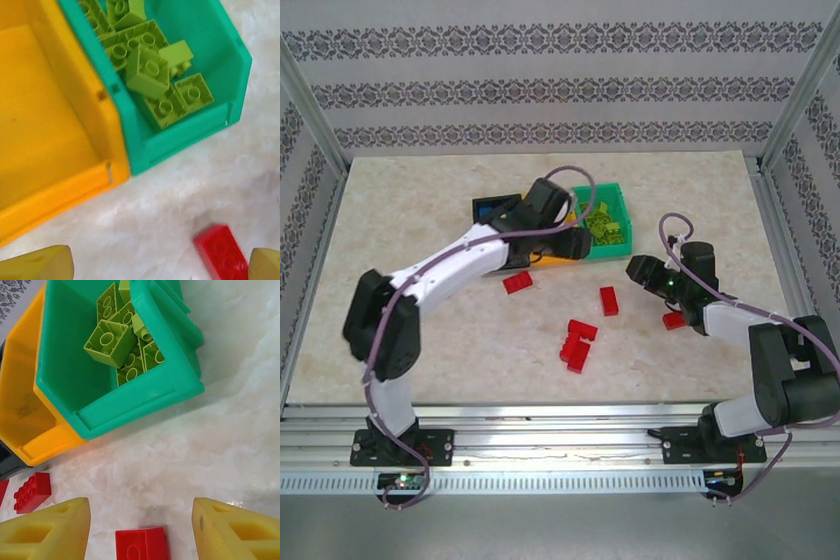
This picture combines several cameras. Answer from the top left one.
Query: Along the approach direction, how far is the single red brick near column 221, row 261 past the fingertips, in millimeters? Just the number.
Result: 106
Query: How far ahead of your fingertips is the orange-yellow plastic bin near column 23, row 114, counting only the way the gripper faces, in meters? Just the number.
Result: 0.150
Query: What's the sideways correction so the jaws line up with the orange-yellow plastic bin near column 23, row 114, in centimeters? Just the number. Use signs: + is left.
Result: 11.8
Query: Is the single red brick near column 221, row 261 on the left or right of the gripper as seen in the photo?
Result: right
